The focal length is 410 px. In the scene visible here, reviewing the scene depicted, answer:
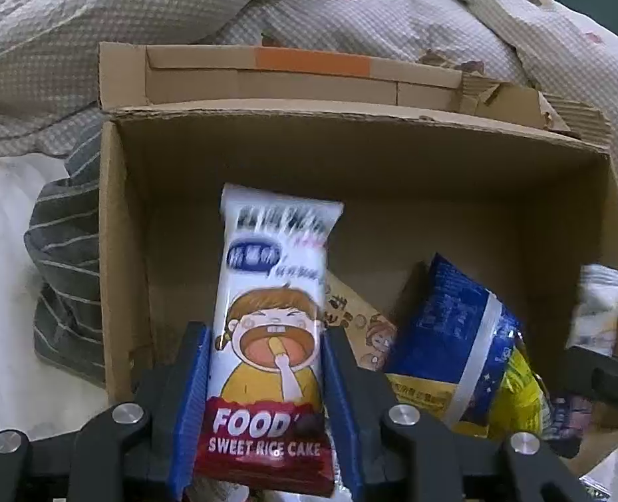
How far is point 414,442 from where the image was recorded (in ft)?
0.228

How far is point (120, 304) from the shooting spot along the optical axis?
0.130 meters

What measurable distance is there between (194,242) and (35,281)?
13.1cm

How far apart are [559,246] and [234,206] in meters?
0.241

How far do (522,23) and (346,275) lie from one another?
392mm

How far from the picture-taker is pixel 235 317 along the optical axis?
0.365 ft

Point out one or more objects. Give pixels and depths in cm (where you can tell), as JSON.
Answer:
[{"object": "open cardboard box", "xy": [141, 232]}, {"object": "striped grey cloth", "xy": [61, 285], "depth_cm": 20.1}]

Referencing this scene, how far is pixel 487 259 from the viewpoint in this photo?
0.279 meters

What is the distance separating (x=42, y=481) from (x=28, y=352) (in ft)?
0.679

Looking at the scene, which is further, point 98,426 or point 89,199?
point 89,199

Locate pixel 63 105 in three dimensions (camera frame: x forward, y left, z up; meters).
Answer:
(0.302, 0.217, 0.130)

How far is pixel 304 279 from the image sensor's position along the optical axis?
0.388 ft

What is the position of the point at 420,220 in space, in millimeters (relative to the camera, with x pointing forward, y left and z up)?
(266, -75, 20)

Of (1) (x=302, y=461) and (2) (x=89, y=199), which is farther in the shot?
(2) (x=89, y=199)

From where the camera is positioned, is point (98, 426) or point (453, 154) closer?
point (98, 426)

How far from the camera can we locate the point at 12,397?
197 millimetres

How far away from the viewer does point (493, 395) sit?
193mm

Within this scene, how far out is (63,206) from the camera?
0.208 meters
